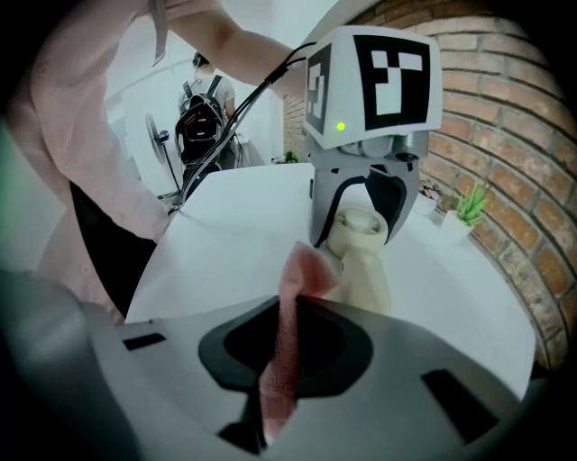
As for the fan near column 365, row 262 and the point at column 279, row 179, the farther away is the point at column 279, row 179.
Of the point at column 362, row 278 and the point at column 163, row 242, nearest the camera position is the point at column 362, row 278.
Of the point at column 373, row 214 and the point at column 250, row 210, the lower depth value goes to the point at column 373, row 214.
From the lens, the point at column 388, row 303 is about 3 inches away.
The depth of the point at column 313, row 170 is 17 inches.
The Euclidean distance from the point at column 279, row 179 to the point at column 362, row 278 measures 12 inches.
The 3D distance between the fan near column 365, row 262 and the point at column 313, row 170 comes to 15 inches.
